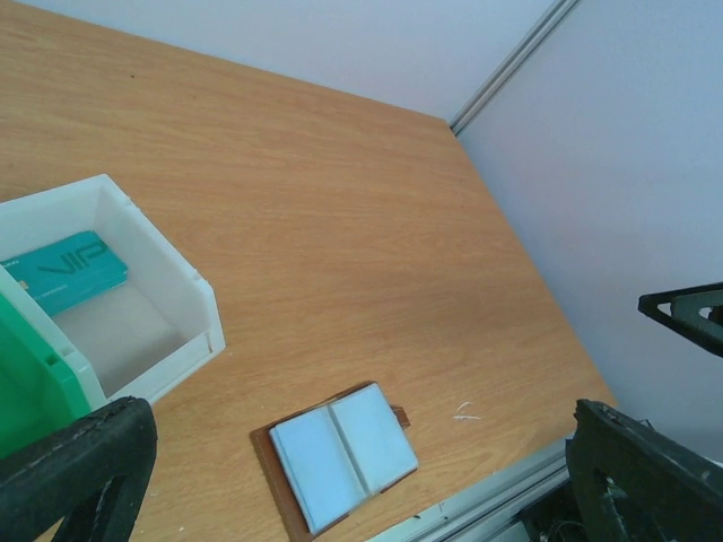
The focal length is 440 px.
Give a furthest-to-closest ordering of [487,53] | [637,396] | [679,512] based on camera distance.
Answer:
[487,53] > [637,396] > [679,512]

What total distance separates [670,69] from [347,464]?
80.1 centimetres

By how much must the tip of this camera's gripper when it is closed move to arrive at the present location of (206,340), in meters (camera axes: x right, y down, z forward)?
(-0.133, 0.030, 0.289)

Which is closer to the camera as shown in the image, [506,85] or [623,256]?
[623,256]

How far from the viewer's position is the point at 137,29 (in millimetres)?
630

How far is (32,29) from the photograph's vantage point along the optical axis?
53.2 cm

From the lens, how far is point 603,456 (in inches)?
3.14

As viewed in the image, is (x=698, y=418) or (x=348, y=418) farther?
(x=698, y=418)

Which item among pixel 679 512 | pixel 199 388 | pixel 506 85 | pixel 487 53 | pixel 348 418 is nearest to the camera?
pixel 679 512

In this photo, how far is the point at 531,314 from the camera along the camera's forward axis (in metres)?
0.764

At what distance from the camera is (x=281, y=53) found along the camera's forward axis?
2.453 ft

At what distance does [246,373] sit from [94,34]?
0.505m

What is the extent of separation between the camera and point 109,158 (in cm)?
48.6

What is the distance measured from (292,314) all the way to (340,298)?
75mm

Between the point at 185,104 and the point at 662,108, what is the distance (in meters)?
0.761

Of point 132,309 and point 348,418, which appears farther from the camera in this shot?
point 348,418

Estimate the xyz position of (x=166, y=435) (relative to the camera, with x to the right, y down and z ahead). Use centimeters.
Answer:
(-15.9, 13.9, 36.5)

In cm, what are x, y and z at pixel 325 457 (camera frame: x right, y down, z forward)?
(-3.0, 18.0, 41.7)

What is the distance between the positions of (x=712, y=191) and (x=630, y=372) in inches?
12.80

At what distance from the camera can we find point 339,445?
0.433 meters

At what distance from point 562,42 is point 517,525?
0.861 m

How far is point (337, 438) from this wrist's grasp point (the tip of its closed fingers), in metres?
0.367

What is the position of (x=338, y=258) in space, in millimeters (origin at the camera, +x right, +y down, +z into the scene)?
(-26, -13, 590)

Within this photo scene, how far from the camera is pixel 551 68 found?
2.918 ft

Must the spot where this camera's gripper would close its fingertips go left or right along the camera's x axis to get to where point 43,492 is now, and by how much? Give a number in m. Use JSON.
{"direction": "left", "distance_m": 0.046}

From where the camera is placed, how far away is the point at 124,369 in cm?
37.3

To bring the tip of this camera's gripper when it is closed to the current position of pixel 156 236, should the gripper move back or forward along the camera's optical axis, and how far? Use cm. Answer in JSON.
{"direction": "forward", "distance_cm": 27.7}
